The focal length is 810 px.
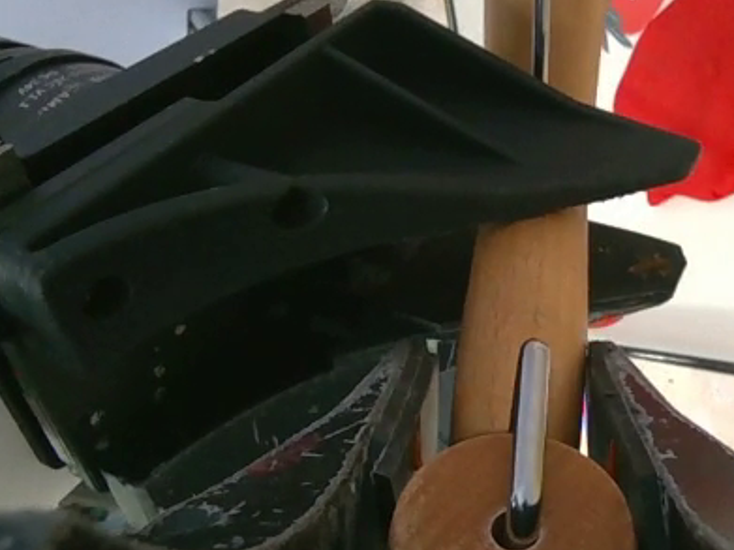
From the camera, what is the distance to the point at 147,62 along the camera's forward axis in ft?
0.57

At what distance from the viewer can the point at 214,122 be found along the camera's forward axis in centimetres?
15.3

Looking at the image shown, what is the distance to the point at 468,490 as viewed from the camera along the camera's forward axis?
0.08 metres

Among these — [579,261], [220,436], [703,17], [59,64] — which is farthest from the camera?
[703,17]

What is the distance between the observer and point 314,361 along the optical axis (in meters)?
0.17

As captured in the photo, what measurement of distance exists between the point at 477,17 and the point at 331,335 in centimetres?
26.5

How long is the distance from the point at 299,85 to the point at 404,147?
0.02 meters

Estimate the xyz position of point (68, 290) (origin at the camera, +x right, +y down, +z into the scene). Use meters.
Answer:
(-0.043, 0.002, 0.131)

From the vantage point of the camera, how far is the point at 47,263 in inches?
5.08

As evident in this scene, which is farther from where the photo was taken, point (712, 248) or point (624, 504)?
point (712, 248)

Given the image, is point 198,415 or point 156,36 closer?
point 198,415

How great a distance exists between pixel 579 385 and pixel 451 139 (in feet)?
0.20

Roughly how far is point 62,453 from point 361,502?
10.2 cm

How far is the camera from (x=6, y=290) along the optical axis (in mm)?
136

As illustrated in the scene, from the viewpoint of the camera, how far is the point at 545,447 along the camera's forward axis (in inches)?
3.60

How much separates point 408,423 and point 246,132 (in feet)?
0.24

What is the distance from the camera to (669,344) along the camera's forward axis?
0.33 meters

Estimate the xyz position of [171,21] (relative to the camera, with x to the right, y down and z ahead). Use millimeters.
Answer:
(-178, -238, 799)

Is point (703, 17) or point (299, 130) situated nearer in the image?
point (299, 130)

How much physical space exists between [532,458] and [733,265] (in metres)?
0.24

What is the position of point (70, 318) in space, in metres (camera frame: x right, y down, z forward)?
(-0.043, 0.006, 0.133)

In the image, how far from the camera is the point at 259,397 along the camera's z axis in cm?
17.2

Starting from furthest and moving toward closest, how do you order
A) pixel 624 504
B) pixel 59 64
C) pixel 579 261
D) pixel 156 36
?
1. pixel 156 36
2. pixel 59 64
3. pixel 579 261
4. pixel 624 504
